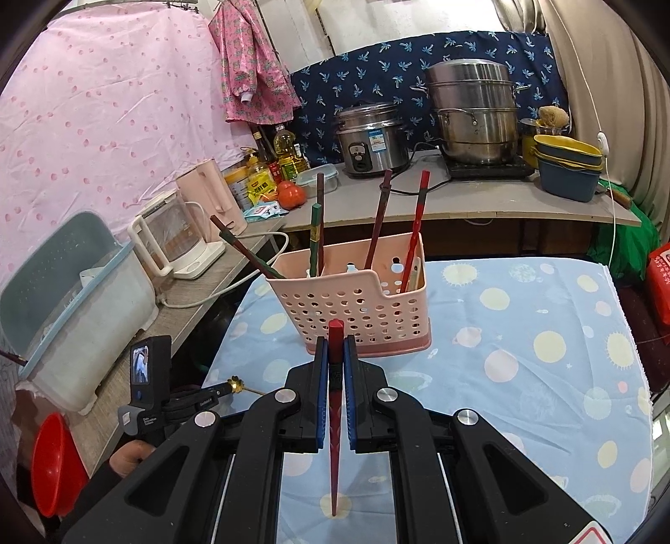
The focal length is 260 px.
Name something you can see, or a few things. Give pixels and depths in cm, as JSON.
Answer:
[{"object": "steel rice cooker", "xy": [372, 136], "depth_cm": 74.7}]

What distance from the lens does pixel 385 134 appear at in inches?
29.38

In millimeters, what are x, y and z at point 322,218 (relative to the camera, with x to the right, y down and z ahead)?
(-13, -56, 226)

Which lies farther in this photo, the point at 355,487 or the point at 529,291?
the point at 529,291

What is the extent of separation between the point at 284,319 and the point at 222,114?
979 mm

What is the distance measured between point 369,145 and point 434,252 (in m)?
0.405

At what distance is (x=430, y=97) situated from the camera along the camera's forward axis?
606 mm

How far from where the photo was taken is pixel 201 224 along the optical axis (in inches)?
25.34

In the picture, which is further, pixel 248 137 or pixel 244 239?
pixel 248 137

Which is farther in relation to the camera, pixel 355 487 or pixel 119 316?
pixel 119 316

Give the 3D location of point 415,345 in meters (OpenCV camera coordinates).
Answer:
(0.105, 0.086, 0.328)

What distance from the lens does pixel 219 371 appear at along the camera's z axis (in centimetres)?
40.0

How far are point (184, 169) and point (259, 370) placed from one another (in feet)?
2.645

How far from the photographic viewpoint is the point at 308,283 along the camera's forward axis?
11.14 inches

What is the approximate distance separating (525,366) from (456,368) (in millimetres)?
94

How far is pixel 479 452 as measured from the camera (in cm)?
5.0

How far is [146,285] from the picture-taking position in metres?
0.455

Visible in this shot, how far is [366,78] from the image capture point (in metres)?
0.821
